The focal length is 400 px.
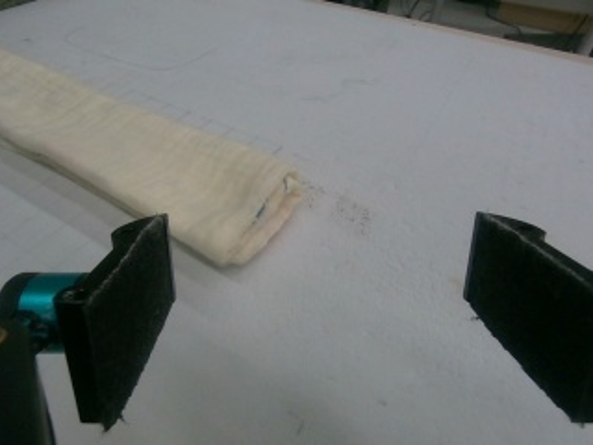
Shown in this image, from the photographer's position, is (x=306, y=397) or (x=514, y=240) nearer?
(x=514, y=240)

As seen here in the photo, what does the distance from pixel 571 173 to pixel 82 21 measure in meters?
0.46

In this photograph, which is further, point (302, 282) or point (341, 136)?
point (341, 136)

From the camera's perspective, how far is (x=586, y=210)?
0.23 metres

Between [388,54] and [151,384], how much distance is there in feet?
1.09

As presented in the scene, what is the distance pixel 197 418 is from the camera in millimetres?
143

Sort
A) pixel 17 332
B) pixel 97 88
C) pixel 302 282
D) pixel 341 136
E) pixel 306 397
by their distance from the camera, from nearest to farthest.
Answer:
pixel 17 332 < pixel 306 397 < pixel 302 282 < pixel 341 136 < pixel 97 88

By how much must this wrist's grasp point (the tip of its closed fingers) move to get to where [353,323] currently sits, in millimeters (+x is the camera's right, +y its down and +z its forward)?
(21, 37, 61)

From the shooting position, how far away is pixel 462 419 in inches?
5.85

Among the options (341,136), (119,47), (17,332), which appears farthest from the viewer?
(119,47)

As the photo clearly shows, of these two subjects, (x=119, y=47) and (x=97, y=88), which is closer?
(x=97, y=88)

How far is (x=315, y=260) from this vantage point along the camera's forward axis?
19.7 centimetres

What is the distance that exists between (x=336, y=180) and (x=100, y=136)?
0.14 m

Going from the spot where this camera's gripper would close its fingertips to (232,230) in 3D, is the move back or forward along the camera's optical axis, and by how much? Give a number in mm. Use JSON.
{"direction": "forward", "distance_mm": 68}

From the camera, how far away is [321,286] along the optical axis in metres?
0.19

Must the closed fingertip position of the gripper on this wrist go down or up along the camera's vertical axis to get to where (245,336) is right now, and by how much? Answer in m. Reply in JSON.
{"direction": "down", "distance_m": 0.041}

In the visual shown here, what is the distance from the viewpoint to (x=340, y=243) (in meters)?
0.20

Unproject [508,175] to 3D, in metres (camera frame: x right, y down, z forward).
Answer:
(0.129, -0.029, 0.251)

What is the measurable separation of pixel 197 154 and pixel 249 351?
0.12 m

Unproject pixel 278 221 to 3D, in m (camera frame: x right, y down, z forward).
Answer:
(-0.009, 0.000, 0.209)

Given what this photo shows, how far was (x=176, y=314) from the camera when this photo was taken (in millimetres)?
172

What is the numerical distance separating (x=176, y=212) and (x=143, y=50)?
0.24 metres

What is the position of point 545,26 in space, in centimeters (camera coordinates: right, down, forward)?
(127.1, -100.0, 210.5)

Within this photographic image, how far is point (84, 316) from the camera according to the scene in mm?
62

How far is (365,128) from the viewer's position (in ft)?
0.92

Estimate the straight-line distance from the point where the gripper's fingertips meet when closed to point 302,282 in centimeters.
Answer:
7.8

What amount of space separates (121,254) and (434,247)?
0.17 metres
